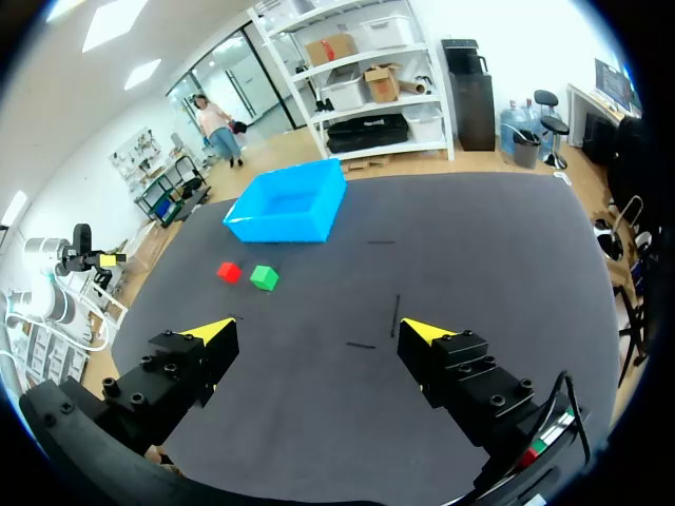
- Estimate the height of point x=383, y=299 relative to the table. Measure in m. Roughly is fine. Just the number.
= 0.00
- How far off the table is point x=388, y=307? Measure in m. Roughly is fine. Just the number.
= 0.00
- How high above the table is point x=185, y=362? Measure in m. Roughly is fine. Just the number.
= 0.21
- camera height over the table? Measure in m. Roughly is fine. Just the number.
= 0.26
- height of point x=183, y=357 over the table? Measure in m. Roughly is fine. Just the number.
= 0.22
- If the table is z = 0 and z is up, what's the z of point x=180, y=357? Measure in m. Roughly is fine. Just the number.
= 0.22
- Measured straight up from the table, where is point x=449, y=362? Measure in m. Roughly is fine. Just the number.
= 0.18
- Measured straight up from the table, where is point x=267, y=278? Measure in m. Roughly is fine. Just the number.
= 0.02
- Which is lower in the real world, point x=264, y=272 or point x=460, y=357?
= point x=264, y=272
